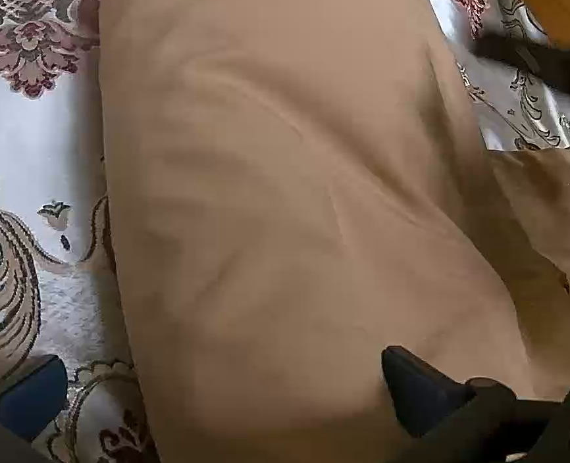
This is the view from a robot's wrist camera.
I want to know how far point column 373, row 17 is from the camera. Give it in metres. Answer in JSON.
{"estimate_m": 0.223}

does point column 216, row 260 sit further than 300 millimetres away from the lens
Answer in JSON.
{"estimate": false}

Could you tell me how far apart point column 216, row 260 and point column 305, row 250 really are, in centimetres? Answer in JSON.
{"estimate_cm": 2.6}

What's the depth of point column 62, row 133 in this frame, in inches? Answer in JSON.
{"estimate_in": 8.2}

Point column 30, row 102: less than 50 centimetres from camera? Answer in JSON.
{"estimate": true}

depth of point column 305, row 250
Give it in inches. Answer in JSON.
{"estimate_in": 5.6}

